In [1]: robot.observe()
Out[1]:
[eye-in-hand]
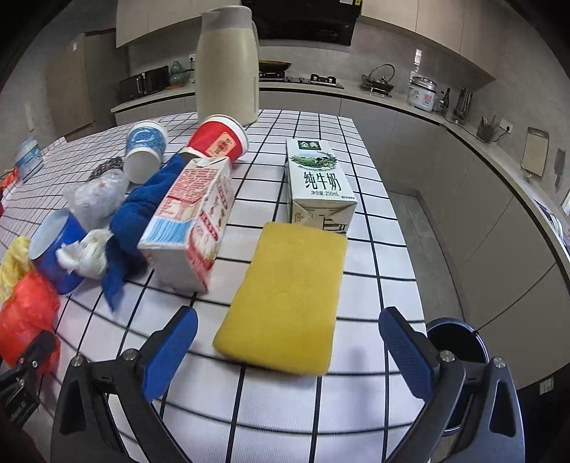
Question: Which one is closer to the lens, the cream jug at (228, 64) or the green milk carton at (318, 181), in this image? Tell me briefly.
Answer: The green milk carton is closer to the camera.

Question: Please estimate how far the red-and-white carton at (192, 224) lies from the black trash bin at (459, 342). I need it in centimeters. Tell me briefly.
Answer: Straight line: 53.9 cm.

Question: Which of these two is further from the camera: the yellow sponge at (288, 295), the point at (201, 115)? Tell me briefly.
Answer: The point at (201, 115) is more distant.

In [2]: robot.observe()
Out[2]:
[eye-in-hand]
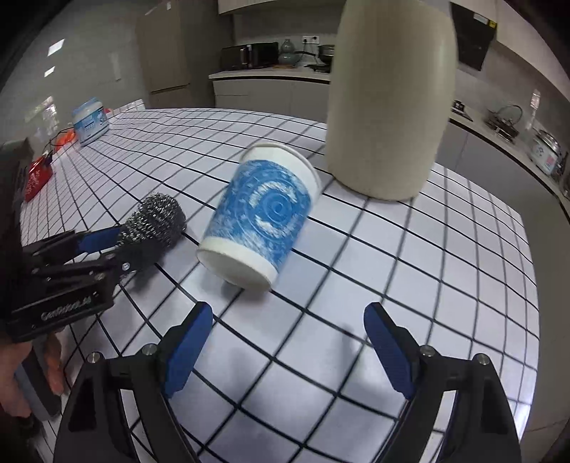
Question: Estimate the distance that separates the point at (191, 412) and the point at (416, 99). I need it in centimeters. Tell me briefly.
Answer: The distance is about 27.7 cm.

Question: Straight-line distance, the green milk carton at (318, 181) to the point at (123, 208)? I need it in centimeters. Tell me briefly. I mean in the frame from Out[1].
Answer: 16.5 cm or so.

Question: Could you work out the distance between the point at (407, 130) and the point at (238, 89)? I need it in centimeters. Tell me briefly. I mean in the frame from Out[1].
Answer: Estimated: 155.5 cm.

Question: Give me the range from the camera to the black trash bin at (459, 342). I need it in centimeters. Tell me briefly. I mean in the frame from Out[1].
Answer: Close to 33.6 cm.

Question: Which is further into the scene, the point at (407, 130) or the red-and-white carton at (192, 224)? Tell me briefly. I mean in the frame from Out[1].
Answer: Farther: the point at (407, 130)

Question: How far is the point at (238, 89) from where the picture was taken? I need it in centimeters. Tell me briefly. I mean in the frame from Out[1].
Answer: That's 31.4 cm.

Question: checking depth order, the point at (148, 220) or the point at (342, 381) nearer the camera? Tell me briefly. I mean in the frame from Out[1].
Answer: Should be the point at (342, 381).

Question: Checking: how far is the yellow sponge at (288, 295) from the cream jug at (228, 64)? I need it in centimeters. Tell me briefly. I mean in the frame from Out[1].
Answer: Just about 38.9 cm.

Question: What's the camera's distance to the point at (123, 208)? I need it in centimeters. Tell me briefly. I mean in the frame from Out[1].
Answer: About 13.9 cm from the camera.

